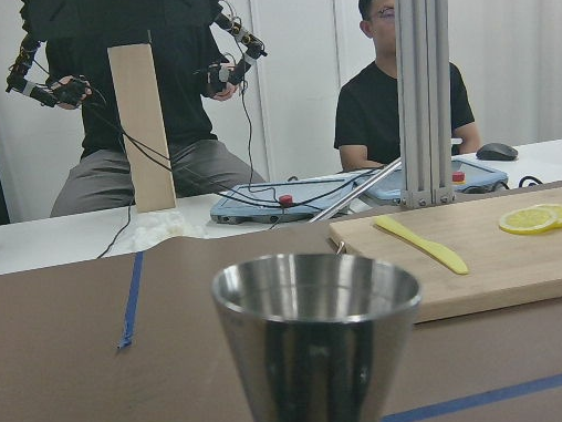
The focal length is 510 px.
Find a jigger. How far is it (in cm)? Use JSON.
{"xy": [316, 325], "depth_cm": 11.3}
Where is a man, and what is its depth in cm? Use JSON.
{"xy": [367, 140], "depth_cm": 177.8}
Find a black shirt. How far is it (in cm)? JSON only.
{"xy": [367, 103], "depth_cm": 177.8}
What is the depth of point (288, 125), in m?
2.639
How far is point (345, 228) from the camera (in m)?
0.614
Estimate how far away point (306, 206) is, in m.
1.039
